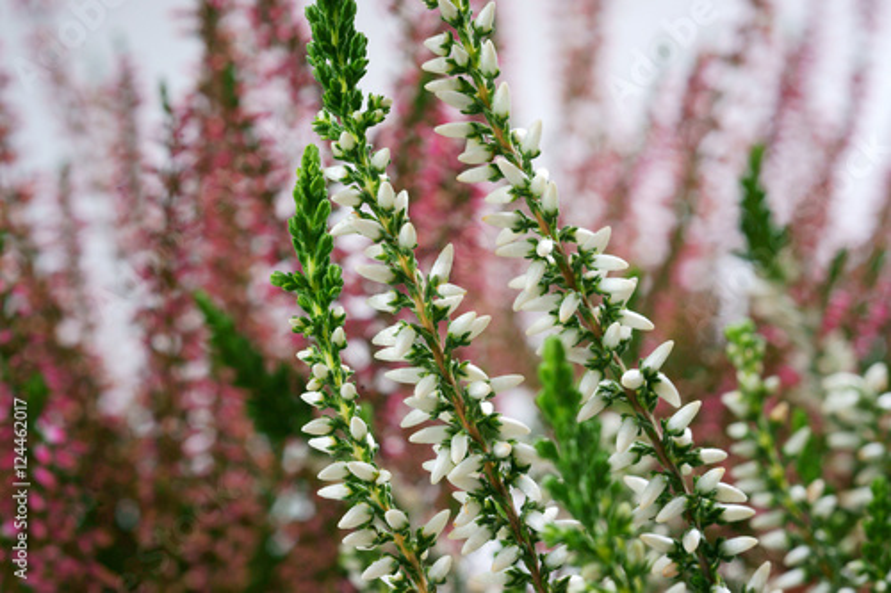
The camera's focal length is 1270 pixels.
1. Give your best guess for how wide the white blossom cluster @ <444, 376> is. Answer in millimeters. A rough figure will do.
Close to 15 millimetres.
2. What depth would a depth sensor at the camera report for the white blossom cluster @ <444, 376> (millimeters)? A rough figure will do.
The white blossom cluster @ <444, 376> sits about 158 millimetres away.
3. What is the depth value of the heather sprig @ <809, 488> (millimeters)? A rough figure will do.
Around 200 millimetres.
